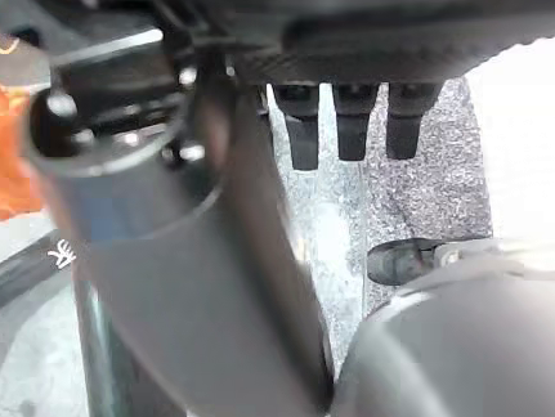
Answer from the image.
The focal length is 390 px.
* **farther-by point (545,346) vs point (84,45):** 0.046 m
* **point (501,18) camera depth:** 0.051 m
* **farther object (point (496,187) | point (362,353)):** point (496,187)
